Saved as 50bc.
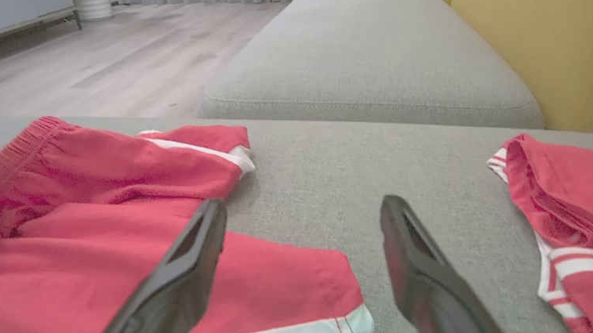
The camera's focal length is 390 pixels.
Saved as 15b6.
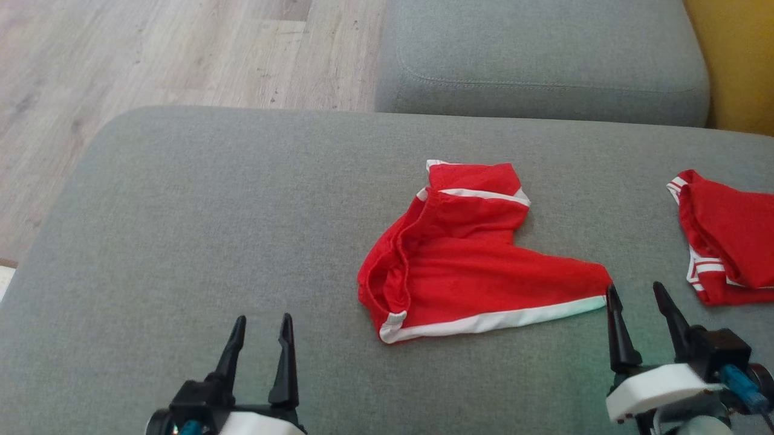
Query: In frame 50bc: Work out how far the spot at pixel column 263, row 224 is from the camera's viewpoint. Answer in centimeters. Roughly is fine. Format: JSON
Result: {"result_cm": 26}
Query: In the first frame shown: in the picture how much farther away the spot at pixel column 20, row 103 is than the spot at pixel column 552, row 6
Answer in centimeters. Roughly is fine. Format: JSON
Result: {"result_cm": 96}
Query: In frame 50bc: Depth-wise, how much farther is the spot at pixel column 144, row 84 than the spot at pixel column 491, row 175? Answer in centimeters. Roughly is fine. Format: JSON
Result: {"result_cm": 140}
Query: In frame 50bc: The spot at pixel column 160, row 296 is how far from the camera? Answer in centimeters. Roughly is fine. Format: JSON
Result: {"result_cm": 8}
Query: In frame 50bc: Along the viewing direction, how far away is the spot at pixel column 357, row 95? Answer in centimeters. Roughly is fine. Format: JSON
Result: {"result_cm": 59}
